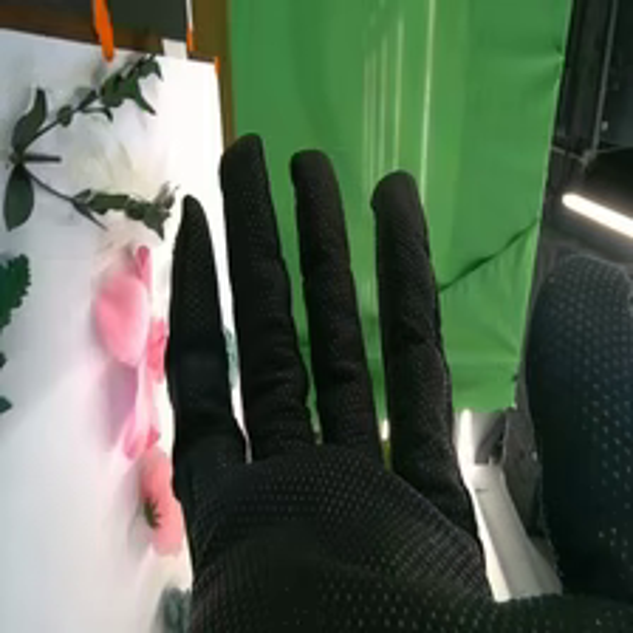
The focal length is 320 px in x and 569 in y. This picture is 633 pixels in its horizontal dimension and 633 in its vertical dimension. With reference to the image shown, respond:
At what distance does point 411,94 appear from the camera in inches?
46.89

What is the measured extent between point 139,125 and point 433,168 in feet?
3.885

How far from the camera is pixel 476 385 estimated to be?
1416 mm

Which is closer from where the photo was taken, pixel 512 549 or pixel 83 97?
pixel 83 97

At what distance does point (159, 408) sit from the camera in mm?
236

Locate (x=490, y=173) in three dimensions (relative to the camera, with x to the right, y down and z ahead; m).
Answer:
(0.664, -0.307, 1.234)

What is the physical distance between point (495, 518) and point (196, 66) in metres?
3.181

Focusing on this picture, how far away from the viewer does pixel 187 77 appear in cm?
30.6

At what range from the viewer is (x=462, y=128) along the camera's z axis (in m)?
1.206

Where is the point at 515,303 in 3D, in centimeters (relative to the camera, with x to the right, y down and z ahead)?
(82.3, -2.4, 133.1)

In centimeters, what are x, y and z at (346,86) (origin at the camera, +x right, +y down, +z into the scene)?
(10.1, -48.4, 120.3)

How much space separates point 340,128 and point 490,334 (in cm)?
80.4

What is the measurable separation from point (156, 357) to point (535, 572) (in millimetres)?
3212

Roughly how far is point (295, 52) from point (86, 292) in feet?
3.771

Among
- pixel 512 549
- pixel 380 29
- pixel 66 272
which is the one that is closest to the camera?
pixel 66 272

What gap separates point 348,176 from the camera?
4.176ft

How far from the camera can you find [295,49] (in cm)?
119.3

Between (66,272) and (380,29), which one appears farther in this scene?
(380,29)

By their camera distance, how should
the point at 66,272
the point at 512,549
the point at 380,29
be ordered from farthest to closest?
the point at 512,549 > the point at 380,29 > the point at 66,272

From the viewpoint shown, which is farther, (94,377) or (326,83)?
(326,83)

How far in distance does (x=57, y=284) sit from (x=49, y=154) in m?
0.038

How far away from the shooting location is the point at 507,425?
280.1 cm

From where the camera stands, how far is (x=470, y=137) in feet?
3.973
